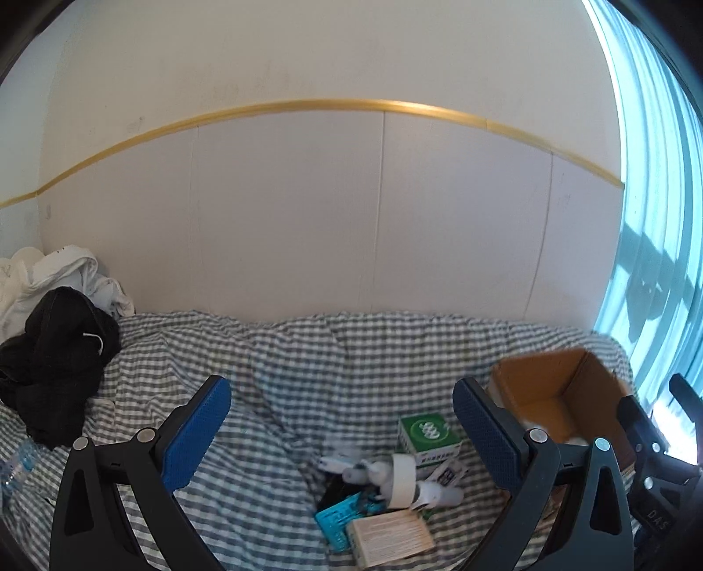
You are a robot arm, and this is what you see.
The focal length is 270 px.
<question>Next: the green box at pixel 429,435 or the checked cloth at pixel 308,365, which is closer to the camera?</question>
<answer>the green box</answer>
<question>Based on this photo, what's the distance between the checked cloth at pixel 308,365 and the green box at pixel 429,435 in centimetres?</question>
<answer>approximately 25.3 cm</answer>
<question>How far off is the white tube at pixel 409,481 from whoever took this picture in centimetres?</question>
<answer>approximately 28.6 cm</answer>
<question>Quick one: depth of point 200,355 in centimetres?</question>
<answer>approximately 48.8 cm</answer>
